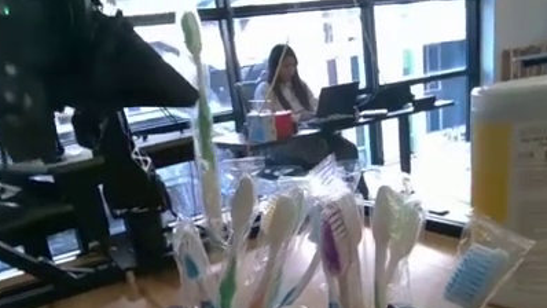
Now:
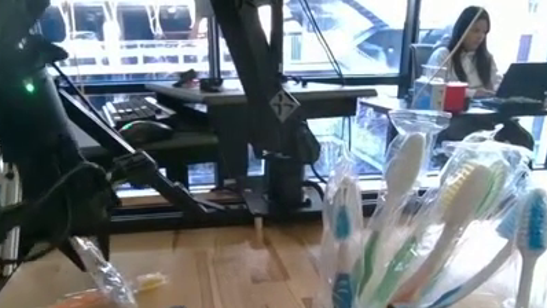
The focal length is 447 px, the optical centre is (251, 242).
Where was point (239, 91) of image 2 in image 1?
[84, 156]
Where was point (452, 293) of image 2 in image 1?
[292, 292]
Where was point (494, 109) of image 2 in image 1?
[317, 128]
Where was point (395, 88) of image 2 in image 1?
[232, 124]
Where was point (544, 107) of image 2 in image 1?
[356, 120]
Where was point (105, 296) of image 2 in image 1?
out of view
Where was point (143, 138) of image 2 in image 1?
out of view
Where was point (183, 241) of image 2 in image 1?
out of view
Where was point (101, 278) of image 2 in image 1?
out of view
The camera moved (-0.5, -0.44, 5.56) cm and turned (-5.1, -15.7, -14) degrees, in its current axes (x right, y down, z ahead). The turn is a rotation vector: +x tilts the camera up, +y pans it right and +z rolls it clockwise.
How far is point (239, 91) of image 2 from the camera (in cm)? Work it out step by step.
In image 1: (84, 156)
Lens distortion: small
Without the rotation = (84, 156) rotated by (5.1, 15.7, 14) degrees = (239, 98)
Parallax in y = 98 - 91 = 7 px, too small to triangulate
Depth ≈ 93.0 cm
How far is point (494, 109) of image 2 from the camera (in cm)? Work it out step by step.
In image 1: (317, 128)
Lens distortion: small
Without the rotation = (317, 128) rotated by (5.1, 15.7, 14) degrees = (489, 110)
Parallax in x = 489 - 494 = -5 px, too small to triangulate
Depth ≈ 234.7 cm
